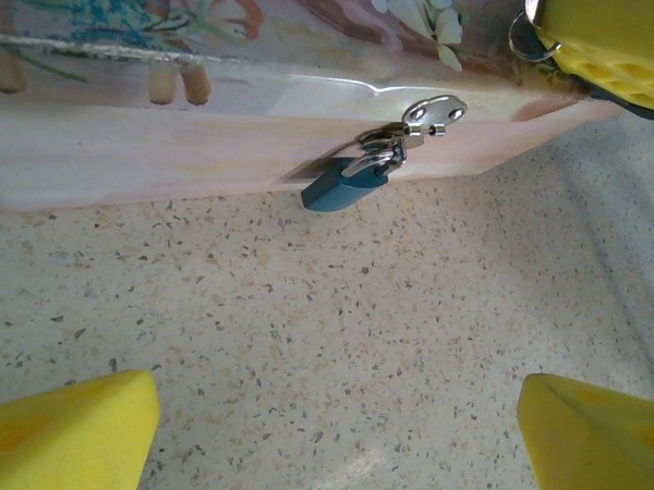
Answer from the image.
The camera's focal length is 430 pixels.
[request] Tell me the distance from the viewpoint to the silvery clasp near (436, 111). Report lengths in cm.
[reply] 12.0 cm.
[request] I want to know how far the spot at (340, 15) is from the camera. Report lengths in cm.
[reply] 10.1 cm.
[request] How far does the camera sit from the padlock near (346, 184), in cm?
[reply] 14.6 cm.
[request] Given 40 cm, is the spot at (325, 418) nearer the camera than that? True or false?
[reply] True.
